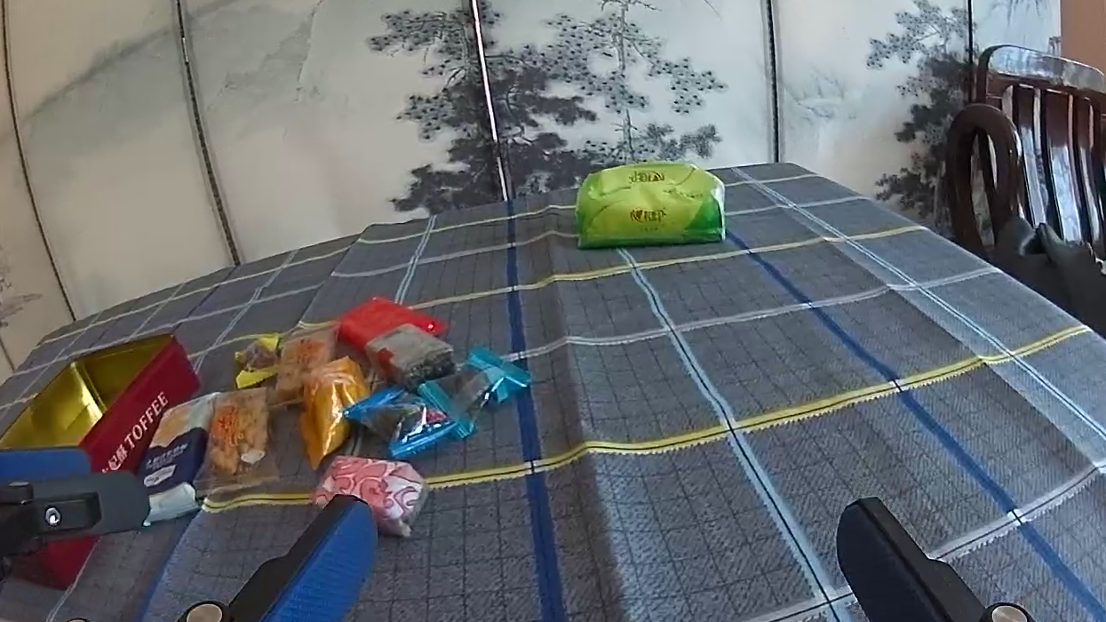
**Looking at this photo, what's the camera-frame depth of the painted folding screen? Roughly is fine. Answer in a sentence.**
Along the camera's viewing axis, the painted folding screen is 695 mm out.

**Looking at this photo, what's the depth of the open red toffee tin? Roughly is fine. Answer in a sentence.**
Along the camera's viewing axis, the open red toffee tin is 300 mm out.

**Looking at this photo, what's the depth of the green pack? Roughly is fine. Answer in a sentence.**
Along the camera's viewing axis, the green pack is 482 mm out.

